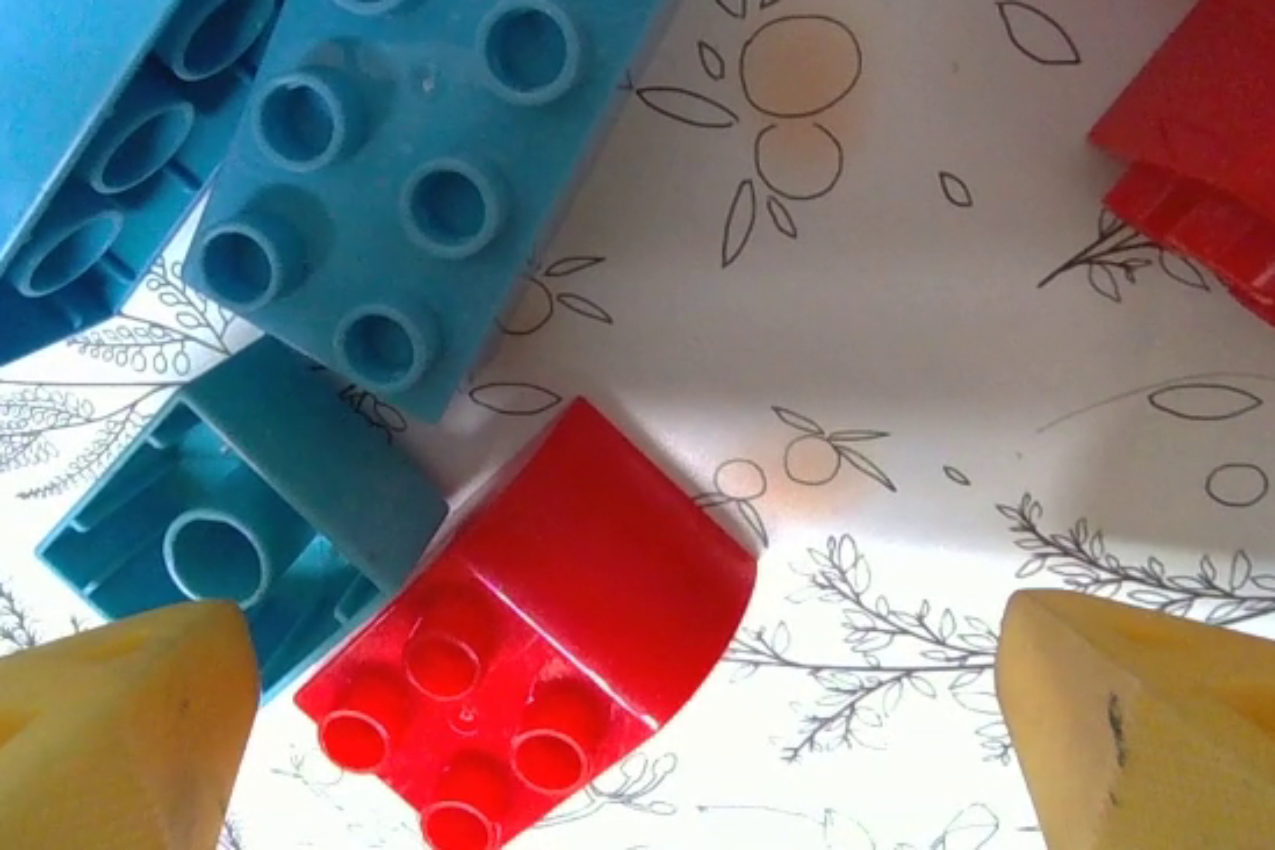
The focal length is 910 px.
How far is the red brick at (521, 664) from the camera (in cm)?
11.0
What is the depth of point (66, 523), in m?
0.101
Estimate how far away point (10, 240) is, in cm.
8.2
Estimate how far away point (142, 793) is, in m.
0.073
